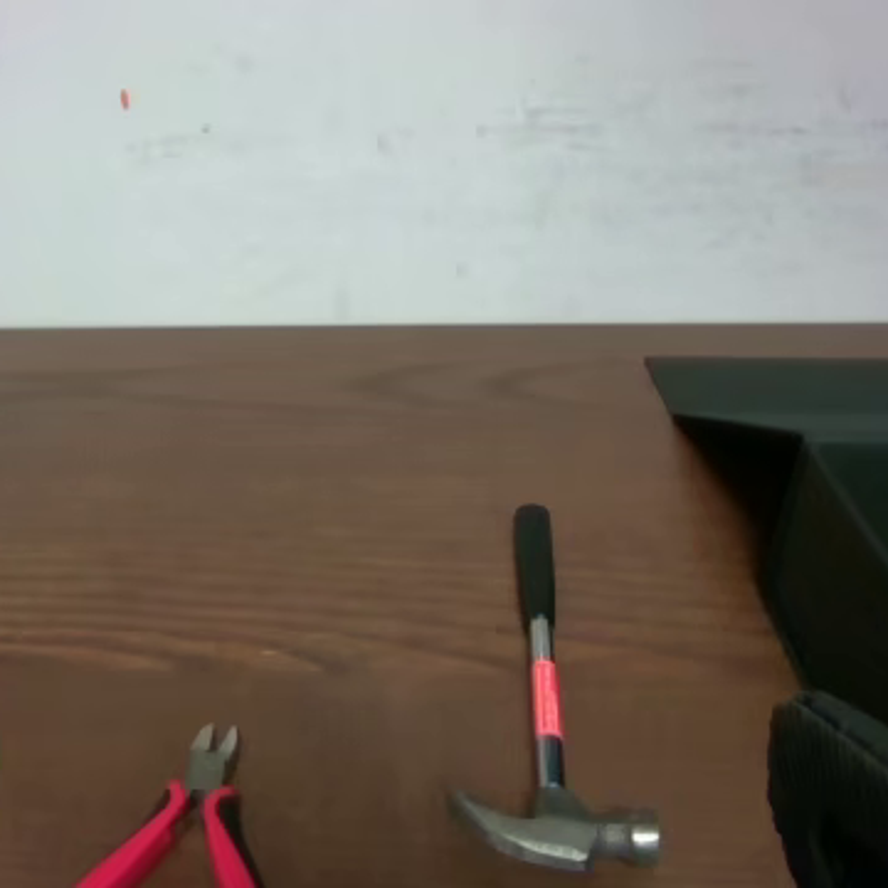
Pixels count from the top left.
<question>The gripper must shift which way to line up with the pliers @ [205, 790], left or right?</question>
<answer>left</answer>
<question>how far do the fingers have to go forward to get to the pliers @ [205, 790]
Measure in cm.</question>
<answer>11.7 centimeters</answer>
